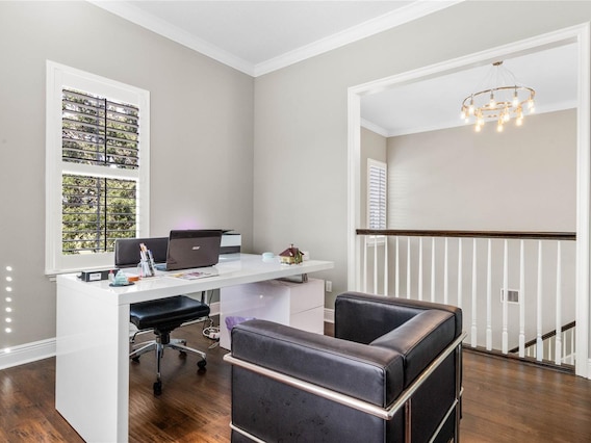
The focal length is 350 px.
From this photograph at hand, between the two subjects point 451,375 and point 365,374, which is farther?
point 451,375

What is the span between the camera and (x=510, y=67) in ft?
12.3

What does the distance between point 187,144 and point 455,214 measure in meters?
4.21

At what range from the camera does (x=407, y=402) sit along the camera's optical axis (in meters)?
1.08

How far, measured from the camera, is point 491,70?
3.86 metres

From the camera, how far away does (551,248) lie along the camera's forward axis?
14.6 ft

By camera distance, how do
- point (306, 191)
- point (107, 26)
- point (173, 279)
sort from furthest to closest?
point (306, 191)
point (107, 26)
point (173, 279)

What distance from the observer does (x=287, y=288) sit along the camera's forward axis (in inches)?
107

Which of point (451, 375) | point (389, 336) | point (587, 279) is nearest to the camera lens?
point (389, 336)

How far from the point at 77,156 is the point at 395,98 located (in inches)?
151

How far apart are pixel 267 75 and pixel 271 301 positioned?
294 cm

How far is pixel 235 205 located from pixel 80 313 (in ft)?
8.59

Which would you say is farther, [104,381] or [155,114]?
[155,114]

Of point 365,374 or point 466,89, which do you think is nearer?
point 365,374

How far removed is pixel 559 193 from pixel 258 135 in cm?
411

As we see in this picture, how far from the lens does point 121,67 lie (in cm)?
325

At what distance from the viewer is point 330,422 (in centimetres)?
109

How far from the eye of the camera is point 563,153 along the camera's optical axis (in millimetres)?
4592

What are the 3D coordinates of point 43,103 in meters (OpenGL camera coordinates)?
(-1.96, 0.92, -2.79)

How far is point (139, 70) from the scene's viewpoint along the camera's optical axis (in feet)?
11.1

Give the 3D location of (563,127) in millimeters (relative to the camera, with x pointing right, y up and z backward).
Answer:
(3644, 1281, -4622)

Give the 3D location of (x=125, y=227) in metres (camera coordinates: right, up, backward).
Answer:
(-1.57, -0.05, -3.28)

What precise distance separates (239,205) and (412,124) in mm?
3383
